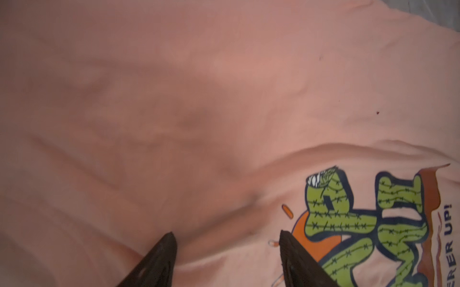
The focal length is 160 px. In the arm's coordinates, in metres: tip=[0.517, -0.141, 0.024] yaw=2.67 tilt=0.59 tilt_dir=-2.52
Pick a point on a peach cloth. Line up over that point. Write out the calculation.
Peach cloth: at (176, 111)
Going straight down, the gripper lands at: (220, 234)
Offset right in the image ≈ -0.029 m
Offset up in the image ≈ 0.073 m
Image right, in the arm's axes = (cos(yaw), sin(yaw)) = (cos(2.67), sin(2.67)) = (-0.891, 0.454)
Image up, in the arm's axes = (-sin(yaw), cos(yaw)) = (-0.454, -0.891)
Move = offset right × image right + offset up × image up = -0.029 × (-0.891, 0.454) + 0.073 × (-0.454, -0.891) = (-0.007, -0.078) m
New position = tip + move = (0.517, -0.141) + (-0.007, -0.078) = (0.510, -0.219) m
Length of the move = √((-0.007)² + (-0.078)²) = 0.078 m
Lined up already (within 0.02 m)? 0.078 ≥ 0.02, so no
